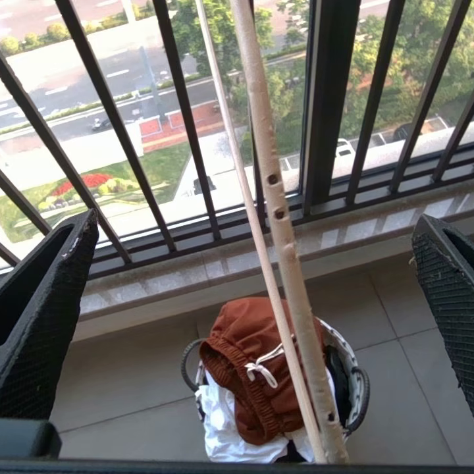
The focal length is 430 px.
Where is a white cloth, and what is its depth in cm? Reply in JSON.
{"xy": [228, 448], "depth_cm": 91.4}
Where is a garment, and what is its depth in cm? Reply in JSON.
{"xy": [242, 340], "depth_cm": 91.7}
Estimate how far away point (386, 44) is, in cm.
77.5
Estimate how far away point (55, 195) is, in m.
0.932
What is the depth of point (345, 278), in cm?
143.3
